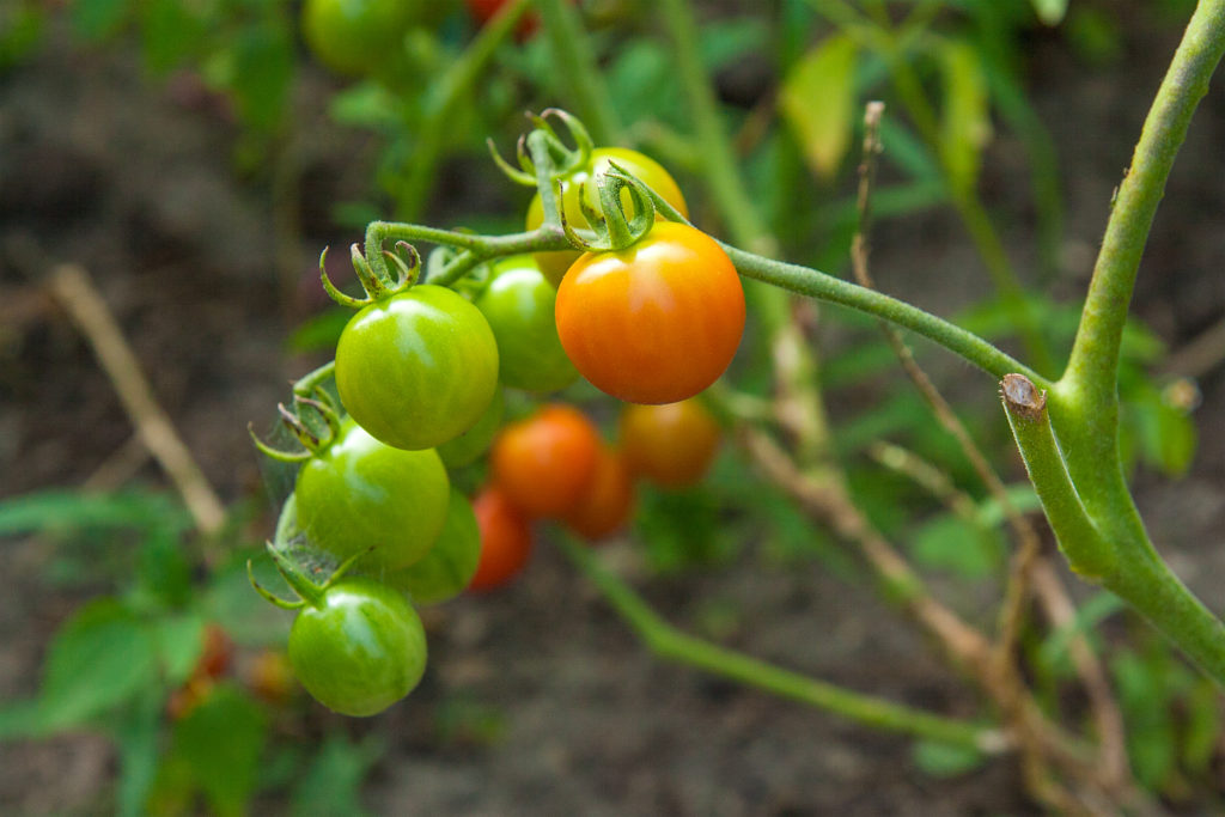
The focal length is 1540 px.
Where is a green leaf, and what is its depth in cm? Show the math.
Pixel: (963, 113)
Edge pixels: (962, 42), (964, 190)
Size in the image = √((964 - 962)² + (190 - 42)²) = 148 px
Actual size ≈ 4.1 cm
Distance = focal length · actual size / size in the image = 1540 · 4.1 / 148 = 42.7 cm
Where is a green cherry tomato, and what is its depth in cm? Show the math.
Pixel: (416, 367)
Edge pixels: (349, 413), (487, 321)
Size in the image = √((487 - 349)² + (413 - 321)²) = 166 px
Actual size ≈ 2.5 cm
Distance = focal length · actual size / size in the image = 1540 · 2.5 / 166 = 23.2 cm
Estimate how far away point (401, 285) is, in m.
0.237
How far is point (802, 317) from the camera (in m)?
0.456
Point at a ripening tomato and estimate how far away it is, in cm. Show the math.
Pixel: (652, 315)
Edge pixels: (566, 349), (737, 284)
Size in the image = √((737 - 566)² + (349 - 284)²) = 183 px
Actual size ≈ 2.8 cm
Distance = focal length · actual size / size in the image = 1540 · 2.8 / 183 = 23.6 cm
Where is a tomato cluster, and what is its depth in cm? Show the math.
Pixel: (458, 416)
Edge pixels: (292, 666), (689, 231)
Size in the image = √((689 - 292)² + (666 - 231)²) = 589 px
Actual size ≈ 9.6 cm
Distance = focal length · actual size / size in the image = 1540 · 9.6 / 589 = 25.1 cm
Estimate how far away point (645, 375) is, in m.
0.234
